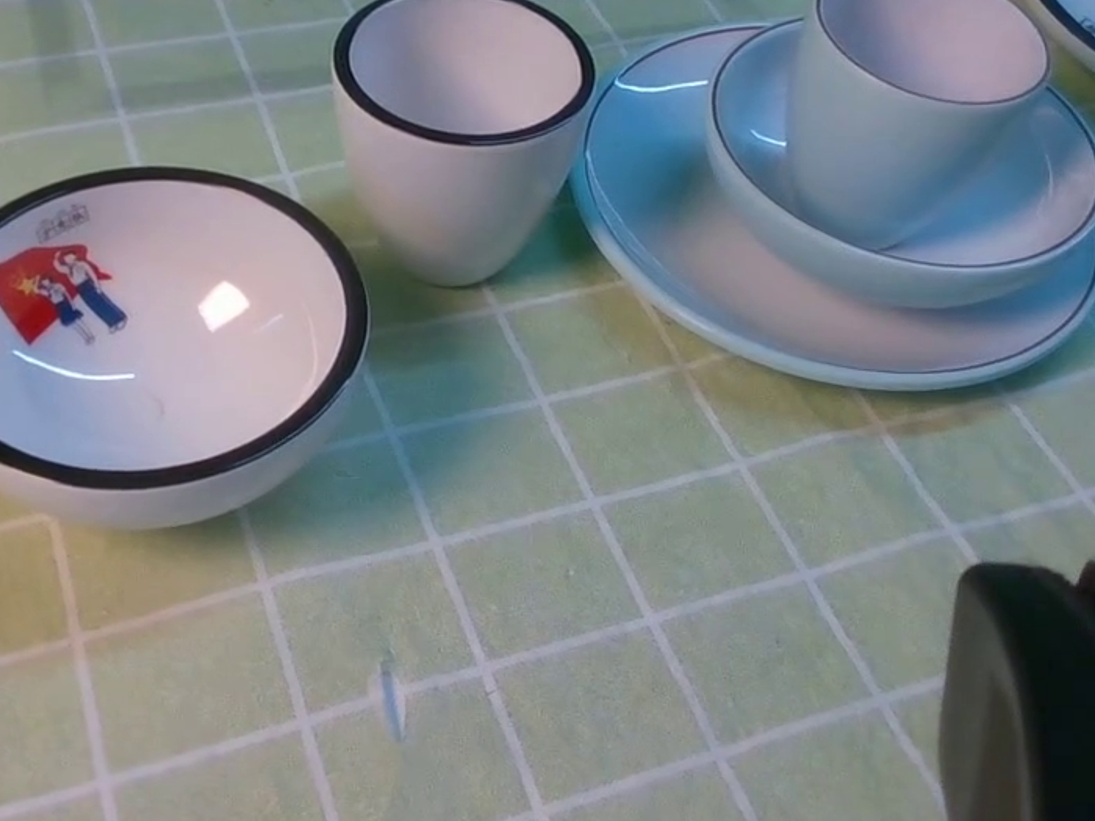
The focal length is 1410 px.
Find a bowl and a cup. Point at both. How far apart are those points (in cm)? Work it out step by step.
Bowl: at (143, 310), depth ≈ 41.1 cm
Cup: at (463, 68), depth ≈ 44.1 cm
Offset across the image ≈ 11.9 cm
Depth offset = 44.1 - 41.1 = 3.0 cm
Distance = sqrt(offset across the image^2 + depth offset^2) = sqrt(11.9^2 + 3.0^2) = 12.3 cm
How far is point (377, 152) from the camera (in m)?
0.40
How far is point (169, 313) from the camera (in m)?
0.41
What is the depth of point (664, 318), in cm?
45.2
